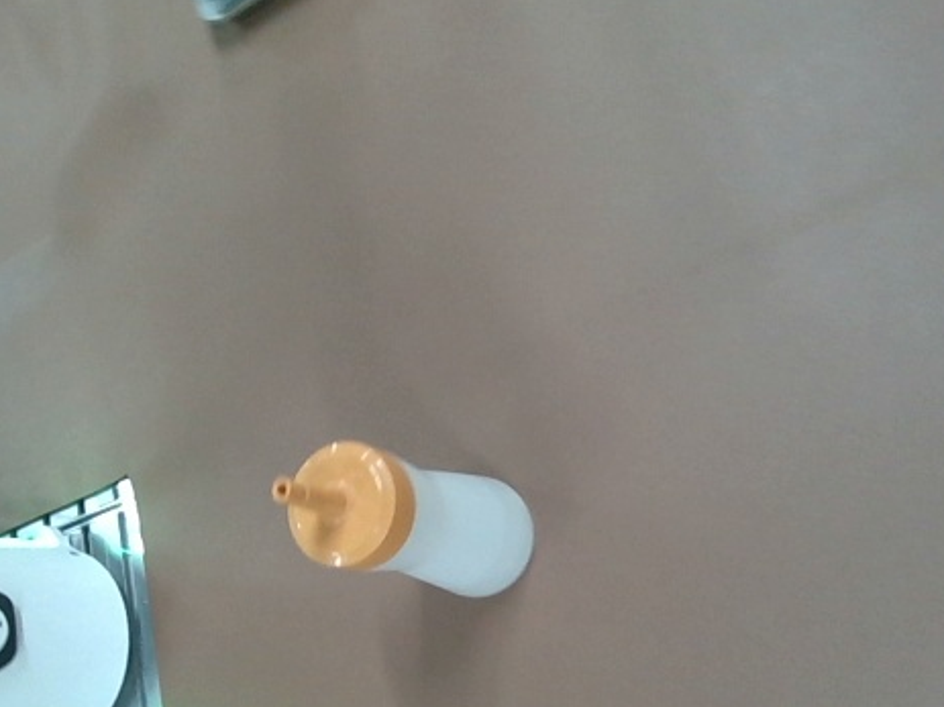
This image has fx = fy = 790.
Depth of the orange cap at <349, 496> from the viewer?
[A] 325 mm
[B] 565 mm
A
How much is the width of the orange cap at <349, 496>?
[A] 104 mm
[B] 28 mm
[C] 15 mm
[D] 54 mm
D
